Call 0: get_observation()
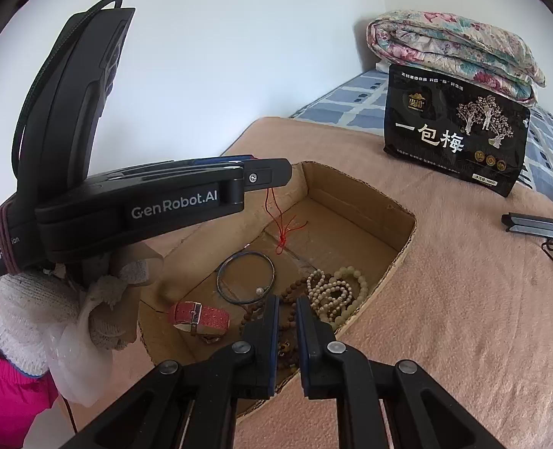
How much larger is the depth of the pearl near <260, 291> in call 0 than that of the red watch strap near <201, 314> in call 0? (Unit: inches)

My estimate is 2.3 inches.

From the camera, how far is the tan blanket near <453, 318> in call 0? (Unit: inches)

It's roughly 6.7 inches from the lens.

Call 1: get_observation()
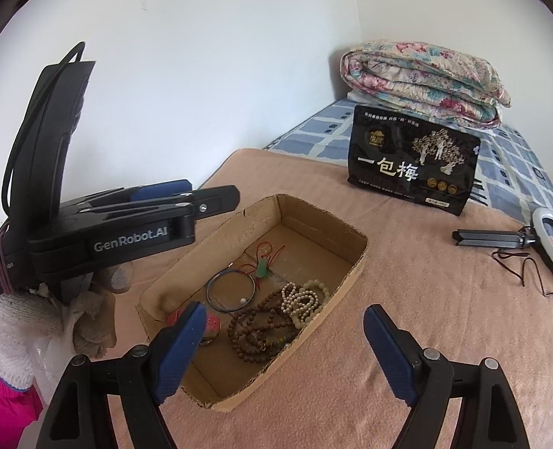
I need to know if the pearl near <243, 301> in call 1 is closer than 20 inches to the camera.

yes

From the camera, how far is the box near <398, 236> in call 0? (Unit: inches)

8.7 inches, roughly.

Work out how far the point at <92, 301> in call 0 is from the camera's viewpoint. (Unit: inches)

2.9 inches, roughly.

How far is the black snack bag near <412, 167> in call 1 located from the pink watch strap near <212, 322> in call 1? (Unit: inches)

Close to 15.3 inches.

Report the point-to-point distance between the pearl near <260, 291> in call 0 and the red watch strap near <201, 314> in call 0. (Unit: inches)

Somewhere around 3.0 inches.

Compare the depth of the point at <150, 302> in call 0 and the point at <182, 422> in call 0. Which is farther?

My answer is the point at <150, 302> in call 0.

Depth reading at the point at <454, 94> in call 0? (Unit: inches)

It's roughly 8.8 inches from the lens.

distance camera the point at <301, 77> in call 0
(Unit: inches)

Roughly 22.4 inches.

